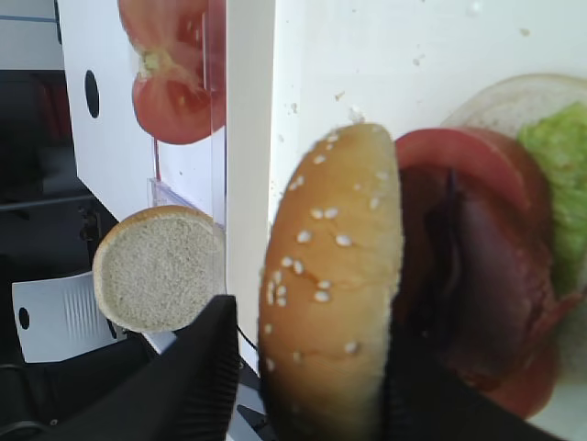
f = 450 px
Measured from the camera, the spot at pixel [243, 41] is 9.1 in away.
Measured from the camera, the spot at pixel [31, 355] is 71.8 in away.
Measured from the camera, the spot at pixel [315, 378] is 3.1 in away.
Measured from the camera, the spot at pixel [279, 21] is 9.1 in away.
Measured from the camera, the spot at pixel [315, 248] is 3.1 in away.
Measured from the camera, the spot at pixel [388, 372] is 3.3 in away.
